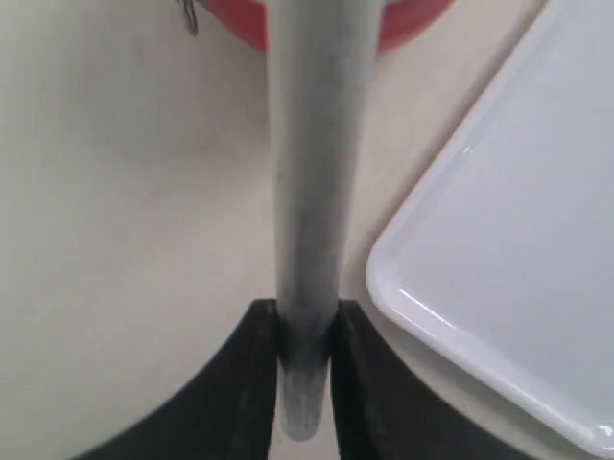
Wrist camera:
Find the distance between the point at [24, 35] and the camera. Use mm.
262 mm from the camera.

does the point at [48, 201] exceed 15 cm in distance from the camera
Yes

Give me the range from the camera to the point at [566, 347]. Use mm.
The point at [566, 347] sits about 269 mm away.

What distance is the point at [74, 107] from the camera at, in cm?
I'd estimate 26.6 cm.

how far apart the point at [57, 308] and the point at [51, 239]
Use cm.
About 4.2 cm.

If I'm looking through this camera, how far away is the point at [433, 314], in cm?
About 26.8 cm.

